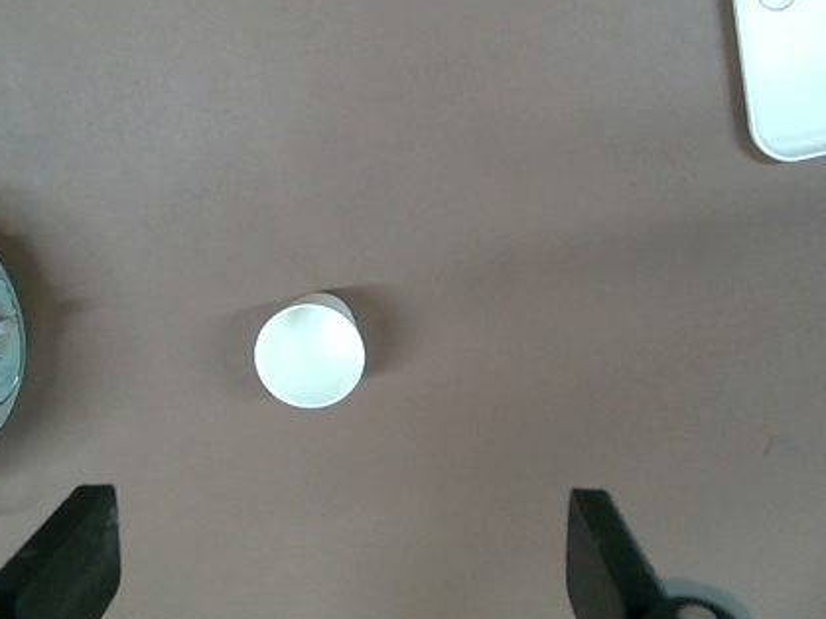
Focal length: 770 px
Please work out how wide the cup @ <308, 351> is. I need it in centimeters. 7.7
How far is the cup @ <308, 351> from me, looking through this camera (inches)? 21.0
